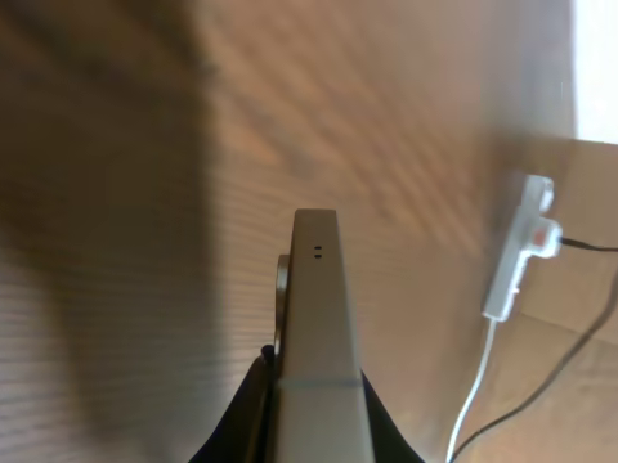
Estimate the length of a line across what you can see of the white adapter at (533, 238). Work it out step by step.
True size ~ 20.0 cm
Edge pixels: (505, 320), (553, 182)
Apparent size = sqrt((553 - 505)**2 + (320 - 182)**2) = 146 px
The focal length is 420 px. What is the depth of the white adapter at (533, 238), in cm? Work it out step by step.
Depth = focal length * true size / apparent size = 420 * 20.0 / 146 = 57.5 cm
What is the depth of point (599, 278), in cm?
87.5
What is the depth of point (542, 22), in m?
0.426
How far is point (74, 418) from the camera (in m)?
0.121
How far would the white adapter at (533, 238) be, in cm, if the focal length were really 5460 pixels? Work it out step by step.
Depth = focal length * true size / apparent size = 5460 * 20.0 / 146 = 747.9 cm
